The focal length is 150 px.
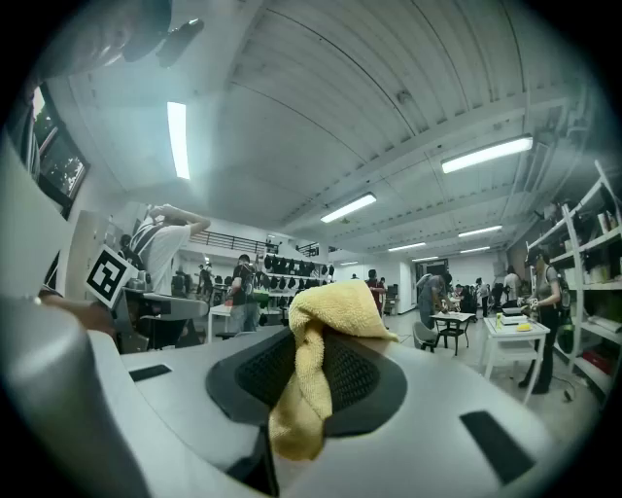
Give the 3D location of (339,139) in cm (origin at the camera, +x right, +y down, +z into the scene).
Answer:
(35.9, -138.0, 153.1)

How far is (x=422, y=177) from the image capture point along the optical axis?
1914 mm

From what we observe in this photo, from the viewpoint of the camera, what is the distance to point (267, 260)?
3018 millimetres

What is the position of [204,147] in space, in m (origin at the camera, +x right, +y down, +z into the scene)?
(-1.518, -1.501, 1.571)

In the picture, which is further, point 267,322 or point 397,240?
point 397,240

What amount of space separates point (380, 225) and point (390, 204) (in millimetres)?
941

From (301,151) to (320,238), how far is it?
10.798 ft

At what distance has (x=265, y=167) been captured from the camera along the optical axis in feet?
6.80

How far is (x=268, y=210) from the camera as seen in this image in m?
3.42

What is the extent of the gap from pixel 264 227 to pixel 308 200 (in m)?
1.85

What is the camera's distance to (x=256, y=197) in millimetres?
2905

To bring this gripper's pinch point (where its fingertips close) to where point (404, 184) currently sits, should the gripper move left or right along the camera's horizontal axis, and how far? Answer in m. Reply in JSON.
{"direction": "right", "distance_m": 1.639}

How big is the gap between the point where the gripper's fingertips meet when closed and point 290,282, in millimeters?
3275

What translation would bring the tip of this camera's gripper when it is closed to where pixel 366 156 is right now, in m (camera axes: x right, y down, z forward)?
(0.778, -1.362, 1.622)

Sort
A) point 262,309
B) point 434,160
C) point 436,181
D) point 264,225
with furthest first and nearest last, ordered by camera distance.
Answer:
point 264,225 > point 262,309 > point 436,181 > point 434,160

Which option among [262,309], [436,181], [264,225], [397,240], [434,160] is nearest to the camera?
[434,160]

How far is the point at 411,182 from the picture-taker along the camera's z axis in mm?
2082

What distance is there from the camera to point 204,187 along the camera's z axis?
246.9 centimetres

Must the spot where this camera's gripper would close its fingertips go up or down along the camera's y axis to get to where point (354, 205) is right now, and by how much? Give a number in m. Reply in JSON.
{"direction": "up", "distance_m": 0.816}

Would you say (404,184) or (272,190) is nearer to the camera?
(404,184)

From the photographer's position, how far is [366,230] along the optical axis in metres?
4.03

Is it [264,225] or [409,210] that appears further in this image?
[264,225]

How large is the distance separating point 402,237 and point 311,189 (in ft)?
12.71

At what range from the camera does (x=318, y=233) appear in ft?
15.85

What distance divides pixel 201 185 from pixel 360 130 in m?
2.95

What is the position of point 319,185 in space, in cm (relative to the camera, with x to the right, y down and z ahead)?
(15.6, -117.2, 245.1)

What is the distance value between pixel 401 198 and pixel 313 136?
211.2 centimetres
